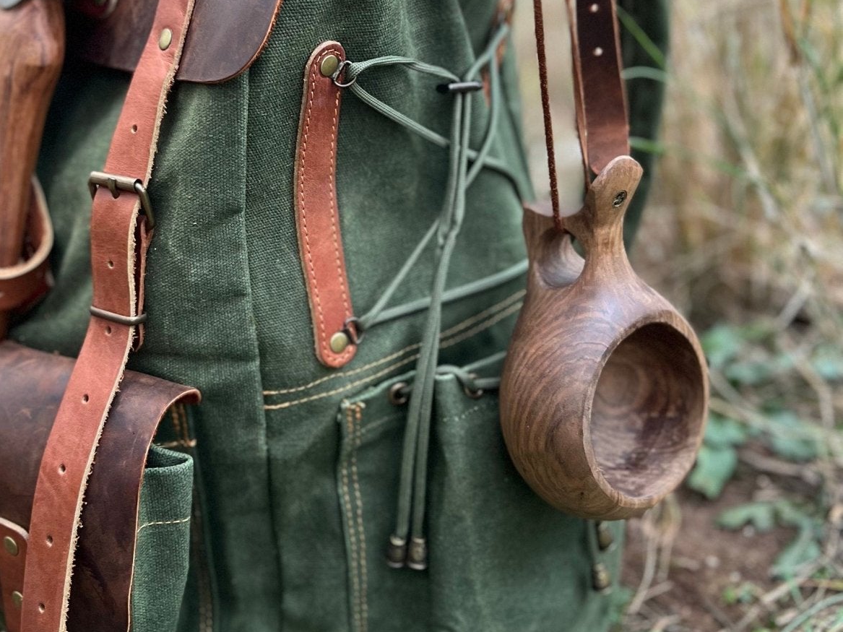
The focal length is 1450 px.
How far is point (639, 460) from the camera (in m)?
0.611
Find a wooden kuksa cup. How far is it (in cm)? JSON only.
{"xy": [598, 367], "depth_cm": 56.3}
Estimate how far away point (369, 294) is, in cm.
59.9
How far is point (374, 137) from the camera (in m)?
0.599
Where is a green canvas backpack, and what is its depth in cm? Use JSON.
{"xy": [264, 210], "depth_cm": 57.0}
